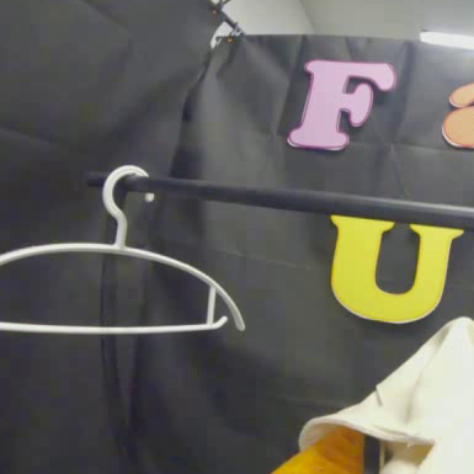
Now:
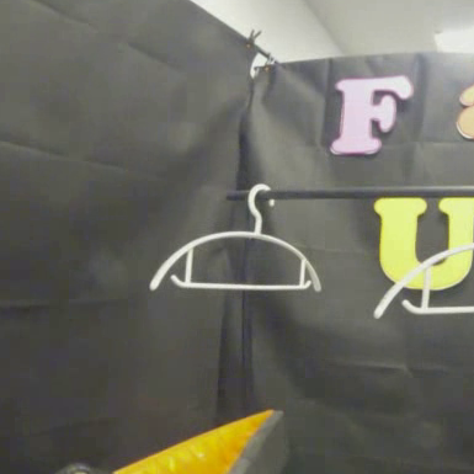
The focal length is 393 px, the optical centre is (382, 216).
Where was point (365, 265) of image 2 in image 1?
[312, 284]
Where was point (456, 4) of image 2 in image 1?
[445, 9]
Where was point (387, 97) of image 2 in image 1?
[363, 86]
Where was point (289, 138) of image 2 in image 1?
[242, 122]
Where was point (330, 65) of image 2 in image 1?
[303, 43]
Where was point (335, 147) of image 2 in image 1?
[294, 137]
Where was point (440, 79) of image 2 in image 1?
[428, 74]
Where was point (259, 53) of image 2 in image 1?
[224, 21]
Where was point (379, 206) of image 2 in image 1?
[338, 215]
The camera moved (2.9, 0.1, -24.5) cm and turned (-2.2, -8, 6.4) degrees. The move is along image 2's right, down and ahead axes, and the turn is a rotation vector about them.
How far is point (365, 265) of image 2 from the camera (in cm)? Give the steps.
Match in image 1: (312, 284)
Lens distortion: too large to triangulate
Depth by eye ≈ 124.8 cm
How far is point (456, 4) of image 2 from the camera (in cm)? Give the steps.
Match in image 1: (445, 9)
Lens distortion: too large to triangulate
Depth by eye ≈ 244.4 cm
